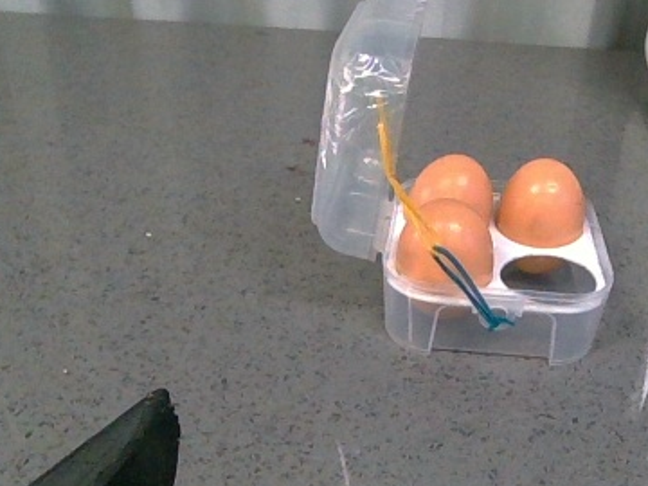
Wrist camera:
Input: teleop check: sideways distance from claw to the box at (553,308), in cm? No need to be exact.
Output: Roughly 5 cm to the right for the box at (553,308).
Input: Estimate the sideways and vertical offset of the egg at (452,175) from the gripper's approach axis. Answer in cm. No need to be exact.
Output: Aligning the claw with the egg at (452,175) in the tool frame takes 1 cm to the right and 6 cm down.
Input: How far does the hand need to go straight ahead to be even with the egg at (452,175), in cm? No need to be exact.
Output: About 23 cm along the axis.
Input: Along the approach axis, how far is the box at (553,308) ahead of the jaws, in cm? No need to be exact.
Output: Something like 17 cm.
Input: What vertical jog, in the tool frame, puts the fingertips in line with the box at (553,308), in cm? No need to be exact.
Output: The up/down move of the end effector in its own frame that lines it up with the box at (553,308) is 9 cm down.
